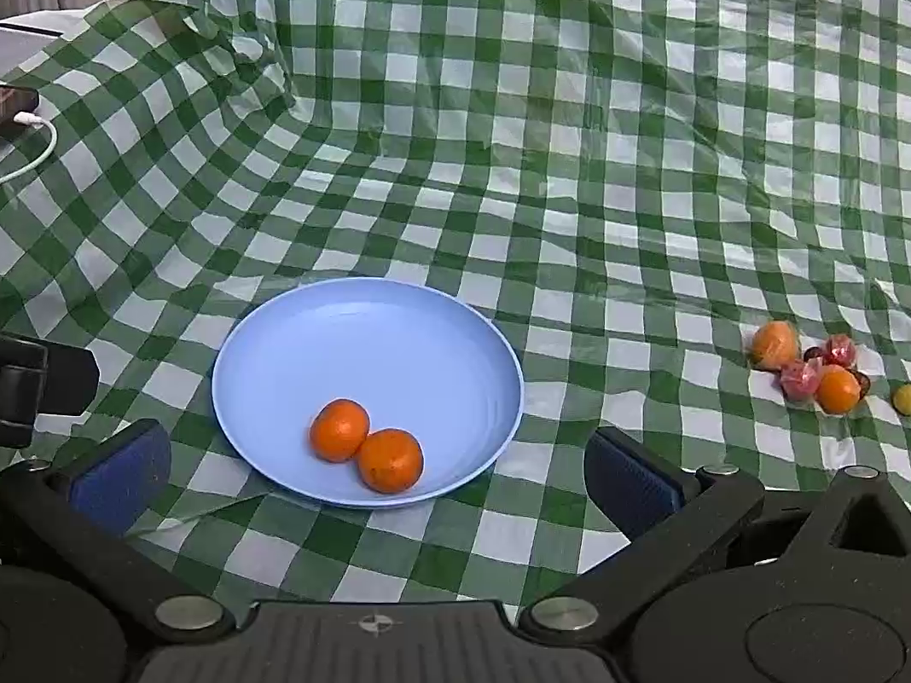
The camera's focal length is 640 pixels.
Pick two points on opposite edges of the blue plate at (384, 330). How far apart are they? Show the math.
Actual size ~ 20.0 cm
Edges: (211, 393), (524, 393)
Size in the image = 524 - 211 = 313 px
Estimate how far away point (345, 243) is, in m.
0.563
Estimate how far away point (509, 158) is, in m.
0.655
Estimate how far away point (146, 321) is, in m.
0.464
